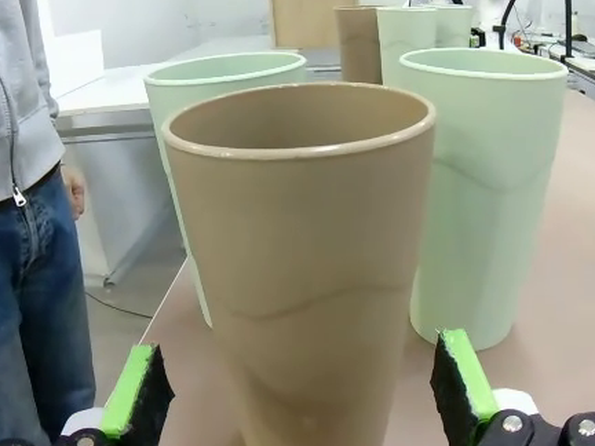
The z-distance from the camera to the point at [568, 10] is 188 centimetres.
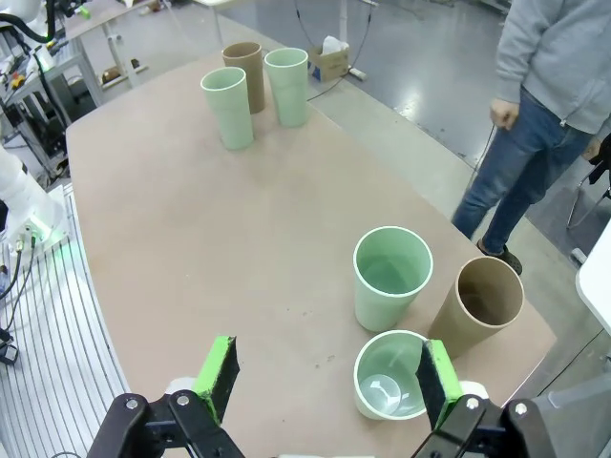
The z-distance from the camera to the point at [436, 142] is 203 centimetres.
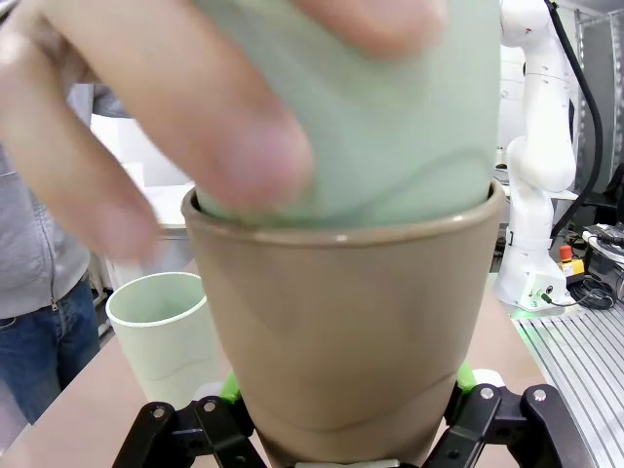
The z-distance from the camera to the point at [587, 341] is 59 centimetres.
